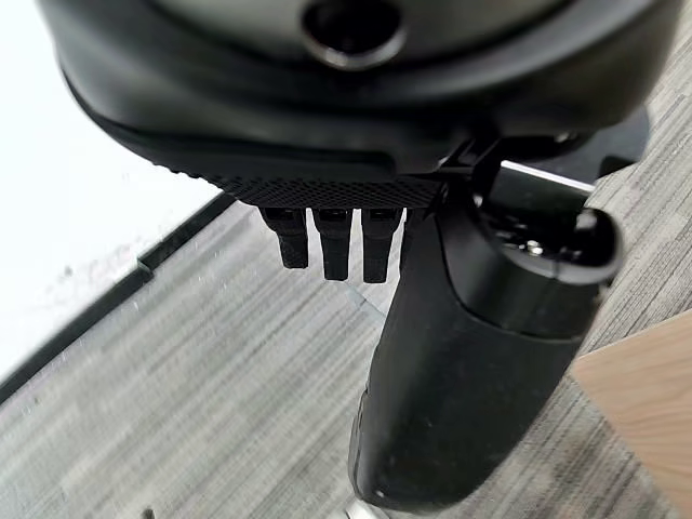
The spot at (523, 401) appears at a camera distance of 65 mm.
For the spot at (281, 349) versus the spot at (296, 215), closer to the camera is the spot at (296, 215).
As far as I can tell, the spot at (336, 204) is 84 mm from the camera.
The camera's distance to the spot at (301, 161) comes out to 61 mm.
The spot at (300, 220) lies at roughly 123 mm from the camera.
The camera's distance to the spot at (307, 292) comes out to 552 mm.
